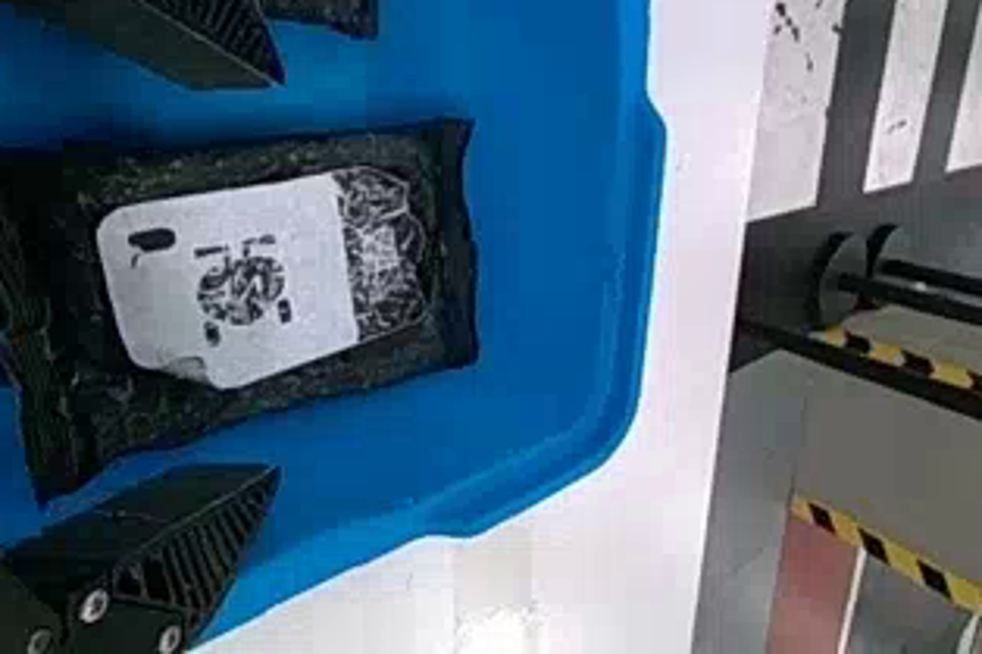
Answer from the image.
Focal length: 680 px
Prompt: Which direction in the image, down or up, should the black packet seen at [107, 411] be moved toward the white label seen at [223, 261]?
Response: up

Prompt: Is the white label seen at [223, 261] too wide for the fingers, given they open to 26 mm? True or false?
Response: true

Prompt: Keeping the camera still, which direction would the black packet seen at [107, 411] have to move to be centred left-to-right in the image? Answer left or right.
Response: right

